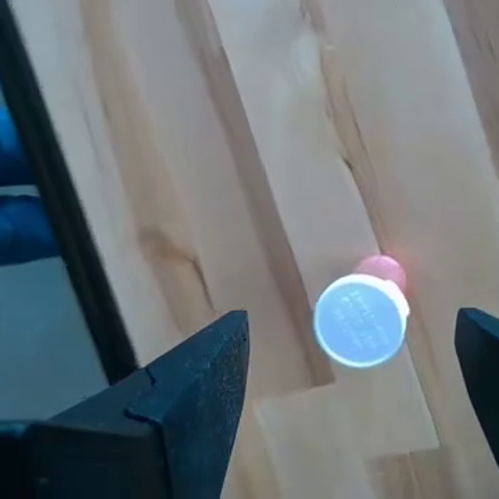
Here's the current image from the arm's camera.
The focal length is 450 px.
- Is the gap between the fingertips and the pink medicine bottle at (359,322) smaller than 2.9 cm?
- yes
